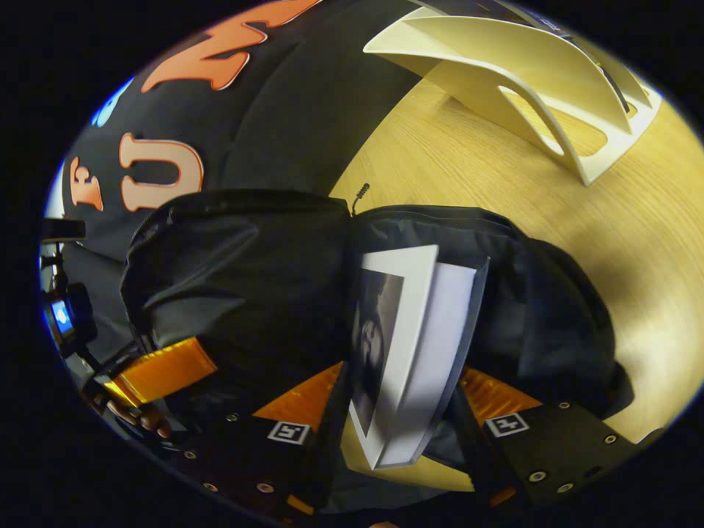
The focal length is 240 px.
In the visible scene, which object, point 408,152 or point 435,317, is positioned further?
point 408,152

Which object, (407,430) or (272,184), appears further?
(272,184)

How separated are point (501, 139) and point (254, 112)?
1.573ft

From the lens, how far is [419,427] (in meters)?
0.085

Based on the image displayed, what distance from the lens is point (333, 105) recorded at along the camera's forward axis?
413 millimetres

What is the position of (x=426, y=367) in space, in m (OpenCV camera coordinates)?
(0.030, 0.049, 0.085)

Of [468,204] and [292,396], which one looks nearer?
[292,396]

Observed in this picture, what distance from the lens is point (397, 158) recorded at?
1.209 ft

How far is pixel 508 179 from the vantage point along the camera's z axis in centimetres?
17.9

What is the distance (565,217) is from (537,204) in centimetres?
3.1

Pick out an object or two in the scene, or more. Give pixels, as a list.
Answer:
- book (411, 345)

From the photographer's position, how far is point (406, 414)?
0.085m

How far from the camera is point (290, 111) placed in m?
0.403

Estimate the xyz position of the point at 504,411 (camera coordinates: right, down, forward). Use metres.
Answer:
(0.060, 0.070, 0.063)

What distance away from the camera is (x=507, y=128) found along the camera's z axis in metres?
0.177

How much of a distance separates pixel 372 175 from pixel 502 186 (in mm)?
295

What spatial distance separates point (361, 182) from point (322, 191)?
0.685ft

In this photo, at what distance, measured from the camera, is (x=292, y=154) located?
1.680ft
